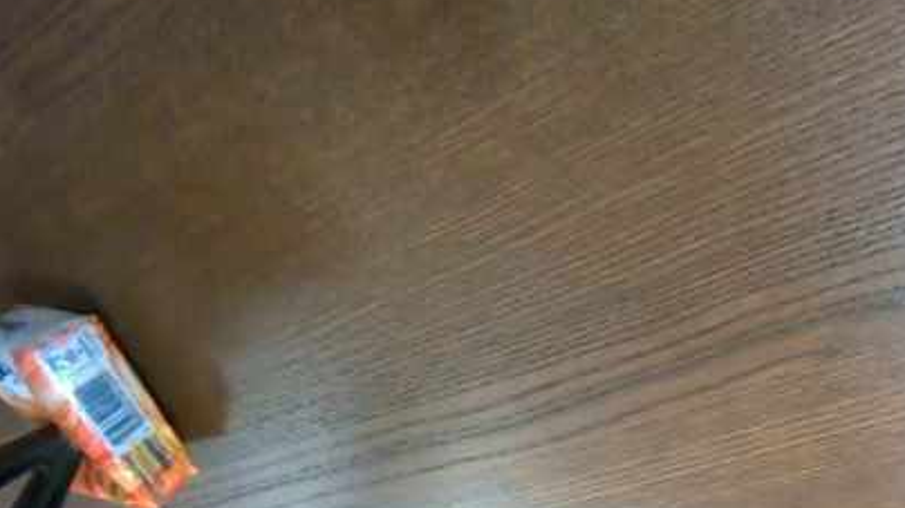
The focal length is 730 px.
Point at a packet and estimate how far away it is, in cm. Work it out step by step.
Position in the image: (48, 361)
Edges: (6, 313), (166, 497)
Size in the image = √((166 - 6)² + (497 - 313)²) = 244 px
Real size ≈ 8.7 cm
Depth = focal length × real size / size in the image = 730 × 8.7 / 244 = 26.0 cm
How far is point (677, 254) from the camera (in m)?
0.199
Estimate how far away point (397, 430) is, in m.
0.257
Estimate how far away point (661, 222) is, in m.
0.195
